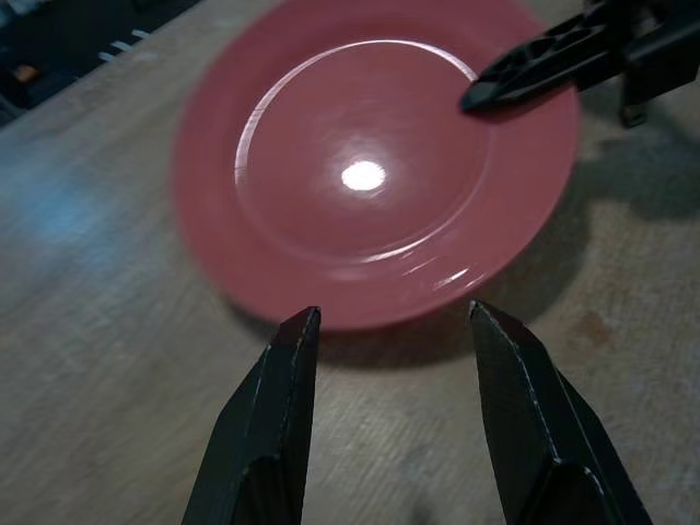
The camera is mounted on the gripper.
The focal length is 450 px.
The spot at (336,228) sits 227 mm from the camera.
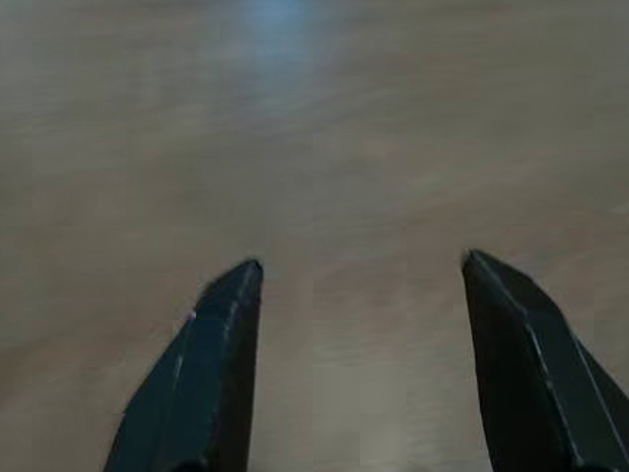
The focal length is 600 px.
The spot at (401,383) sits 144 mm from the camera.
